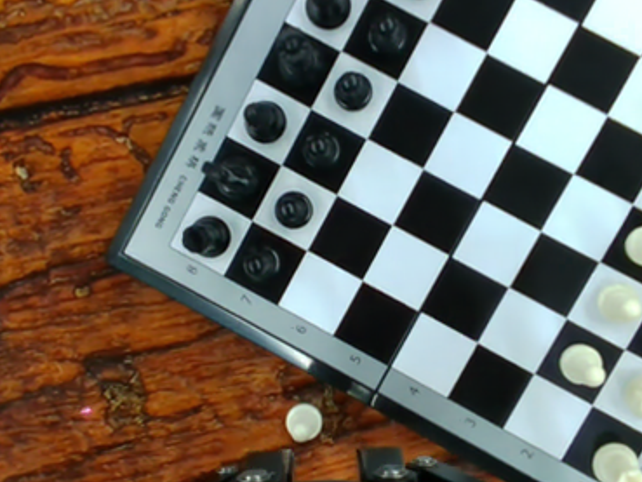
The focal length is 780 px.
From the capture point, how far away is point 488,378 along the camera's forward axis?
10.94 inches

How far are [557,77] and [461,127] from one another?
36mm

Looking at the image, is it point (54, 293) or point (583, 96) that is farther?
point (54, 293)

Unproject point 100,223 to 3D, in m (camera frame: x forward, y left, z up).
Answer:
(0.303, 0.085, 0.007)

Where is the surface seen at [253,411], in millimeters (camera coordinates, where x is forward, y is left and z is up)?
(301, 26, -66)

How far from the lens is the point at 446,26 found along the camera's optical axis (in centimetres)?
27.5

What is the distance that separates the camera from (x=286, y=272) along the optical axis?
0.927 ft

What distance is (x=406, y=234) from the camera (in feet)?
0.92

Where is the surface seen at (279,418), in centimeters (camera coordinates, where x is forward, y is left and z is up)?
(30.1, 1.6, -6.8)

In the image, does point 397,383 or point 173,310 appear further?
point 173,310

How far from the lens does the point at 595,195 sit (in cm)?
27.2

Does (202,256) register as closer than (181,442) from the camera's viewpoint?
Yes

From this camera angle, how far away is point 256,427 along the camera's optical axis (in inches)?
11.86

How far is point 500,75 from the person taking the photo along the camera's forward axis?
0.898 ft

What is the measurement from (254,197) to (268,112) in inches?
1.29

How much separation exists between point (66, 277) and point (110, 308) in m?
0.02

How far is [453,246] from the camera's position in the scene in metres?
0.28

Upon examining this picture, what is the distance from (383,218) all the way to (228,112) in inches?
2.64

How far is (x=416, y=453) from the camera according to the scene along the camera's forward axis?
11.60 inches

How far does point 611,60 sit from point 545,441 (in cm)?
13.4

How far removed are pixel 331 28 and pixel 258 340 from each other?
4.48 inches
